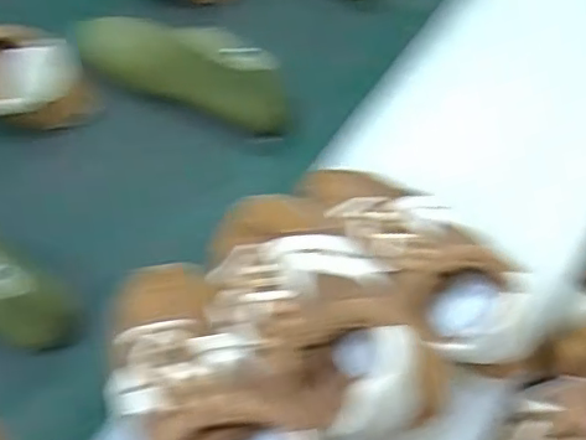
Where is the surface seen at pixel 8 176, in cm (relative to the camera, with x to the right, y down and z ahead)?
(-27.6, -4.1, 76.8)

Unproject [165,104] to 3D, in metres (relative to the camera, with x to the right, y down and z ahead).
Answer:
(-0.126, -0.118, 0.770)

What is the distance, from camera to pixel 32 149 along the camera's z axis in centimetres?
78.2

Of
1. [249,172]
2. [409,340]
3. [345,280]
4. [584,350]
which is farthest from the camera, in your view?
[249,172]

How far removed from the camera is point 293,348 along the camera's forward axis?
0.48 meters

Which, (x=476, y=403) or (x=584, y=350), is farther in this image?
(x=584, y=350)

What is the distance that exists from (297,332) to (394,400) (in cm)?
8.8

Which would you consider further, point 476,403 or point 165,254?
point 165,254

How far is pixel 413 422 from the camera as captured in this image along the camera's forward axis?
1.432 ft

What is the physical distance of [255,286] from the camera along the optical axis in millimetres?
512

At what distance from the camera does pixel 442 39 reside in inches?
29.54

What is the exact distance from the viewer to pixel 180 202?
2.485ft

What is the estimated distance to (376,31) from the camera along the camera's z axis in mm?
774

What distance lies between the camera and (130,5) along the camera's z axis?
961 millimetres

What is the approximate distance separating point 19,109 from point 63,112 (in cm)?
4.5

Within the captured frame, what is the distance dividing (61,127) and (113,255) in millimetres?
147

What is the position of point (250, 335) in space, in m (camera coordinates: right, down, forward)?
(-0.028, 0.085, 0.518)

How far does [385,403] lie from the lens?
0.42 meters

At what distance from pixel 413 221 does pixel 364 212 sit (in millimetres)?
42

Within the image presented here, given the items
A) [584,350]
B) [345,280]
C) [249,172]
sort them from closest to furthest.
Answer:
1. [345,280]
2. [584,350]
3. [249,172]

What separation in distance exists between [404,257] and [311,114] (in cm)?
27.1

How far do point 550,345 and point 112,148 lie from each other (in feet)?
1.60
